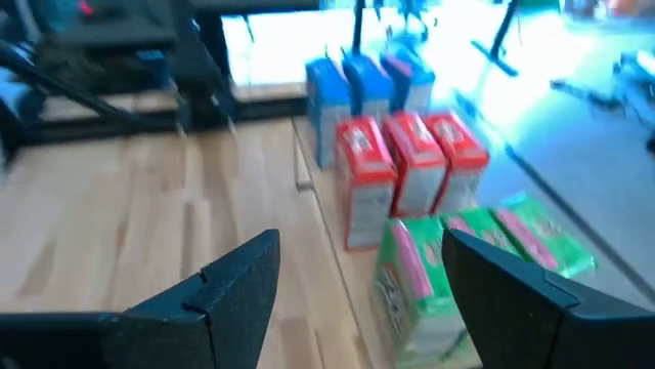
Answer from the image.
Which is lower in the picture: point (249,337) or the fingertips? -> Point (249,337)
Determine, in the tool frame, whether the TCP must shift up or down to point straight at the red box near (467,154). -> Down
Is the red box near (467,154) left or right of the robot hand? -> Right
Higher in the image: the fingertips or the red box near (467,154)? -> The red box near (467,154)
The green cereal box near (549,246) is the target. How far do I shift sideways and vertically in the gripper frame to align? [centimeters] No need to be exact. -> 14 cm right; 7 cm down
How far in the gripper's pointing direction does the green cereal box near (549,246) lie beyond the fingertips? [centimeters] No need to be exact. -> 11 cm
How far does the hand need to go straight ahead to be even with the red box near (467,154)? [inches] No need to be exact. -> 8 in
